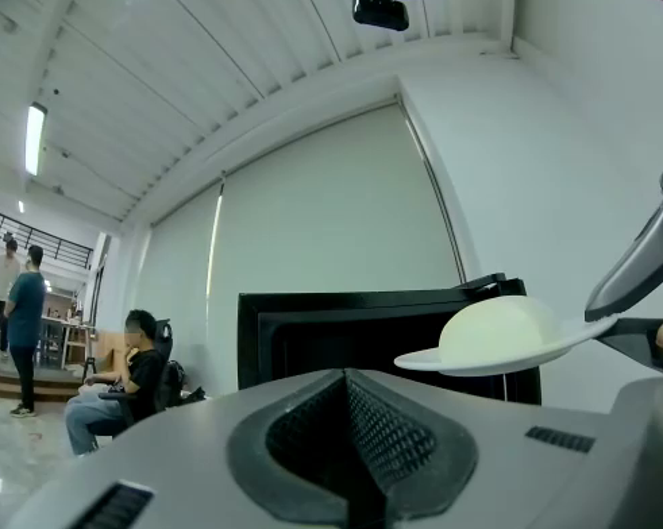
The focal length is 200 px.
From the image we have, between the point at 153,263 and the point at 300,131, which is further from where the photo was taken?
the point at 153,263

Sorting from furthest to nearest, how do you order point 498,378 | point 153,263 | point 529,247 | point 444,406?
point 153,263, point 529,247, point 498,378, point 444,406

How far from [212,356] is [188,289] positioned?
2.564 feet

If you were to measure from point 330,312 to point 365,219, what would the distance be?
1.097m

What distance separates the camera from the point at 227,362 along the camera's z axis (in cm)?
137.3

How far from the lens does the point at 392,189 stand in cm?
125.3

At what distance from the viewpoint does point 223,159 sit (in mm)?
1878

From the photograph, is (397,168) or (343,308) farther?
(397,168)

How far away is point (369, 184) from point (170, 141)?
2.261m

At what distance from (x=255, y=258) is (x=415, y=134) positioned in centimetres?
154.3

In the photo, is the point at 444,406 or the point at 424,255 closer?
the point at 444,406

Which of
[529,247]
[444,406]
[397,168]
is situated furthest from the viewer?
[397,168]

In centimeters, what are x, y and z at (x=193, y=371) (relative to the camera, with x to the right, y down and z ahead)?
(-122.3, 93.9, 149.8)

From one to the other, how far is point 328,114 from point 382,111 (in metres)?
0.484

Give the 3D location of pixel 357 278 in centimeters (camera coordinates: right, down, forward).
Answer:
(14.8, 8.2, 116.8)

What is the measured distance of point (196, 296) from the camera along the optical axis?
1.741 m

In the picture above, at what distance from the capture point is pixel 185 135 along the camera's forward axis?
1.750m

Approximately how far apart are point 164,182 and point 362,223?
2.889 meters

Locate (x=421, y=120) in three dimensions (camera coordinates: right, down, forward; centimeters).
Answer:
(56.3, -91.9, 107.1)

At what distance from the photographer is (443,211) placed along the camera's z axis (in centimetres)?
103.8

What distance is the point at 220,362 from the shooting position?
1401mm

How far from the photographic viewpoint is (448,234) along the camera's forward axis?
1.018 m

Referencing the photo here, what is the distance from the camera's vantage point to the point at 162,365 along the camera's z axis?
1135mm
